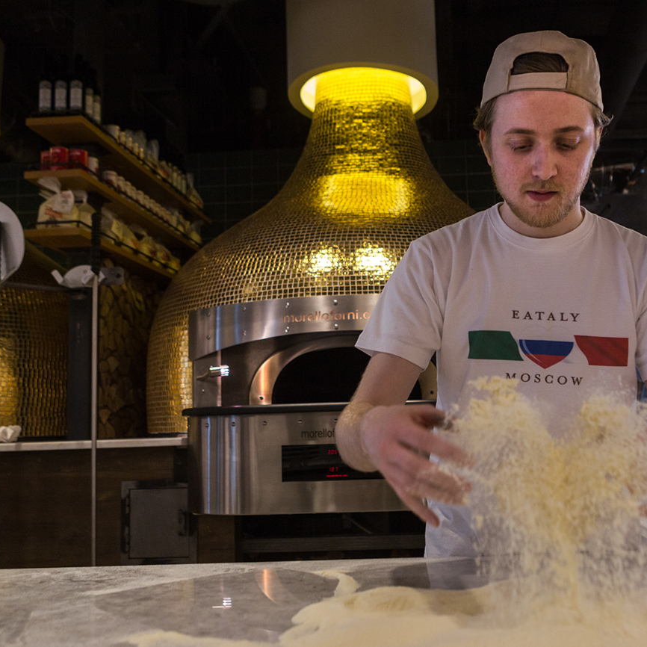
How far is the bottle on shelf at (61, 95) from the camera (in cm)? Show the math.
Edge pixels: (60, 79), (60, 112)
Physical span ~ 11.5 cm
Apparent span = 112 - 79 = 33 px
Focal length ~ 730 px
Depth = focal length * physical span / apparent span = 730 * 11.5 / 33 = 254.4 cm
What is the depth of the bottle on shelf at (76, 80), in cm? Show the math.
Edge pixels: (76, 54), (76, 112)
Physical span ~ 20.5 cm
Apparent span = 112 - 54 = 58 px
Depth = focal length * physical span / apparent span = 730 * 20.5 / 58 = 258.0 cm
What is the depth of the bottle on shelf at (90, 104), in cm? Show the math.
Edge pixels: (91, 88), (91, 119)
Physical span ~ 11.0 cm
Apparent span = 119 - 88 = 31 px
Depth = focal length * physical span / apparent span = 730 * 11.0 / 31 = 259.0 cm
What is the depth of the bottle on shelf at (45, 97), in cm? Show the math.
Edge pixels: (45, 79), (45, 112)
Physical span ~ 11.6 cm
Apparent span = 112 - 79 = 33 px
Depth = focal length * physical span / apparent span = 730 * 11.6 / 33 = 256.6 cm
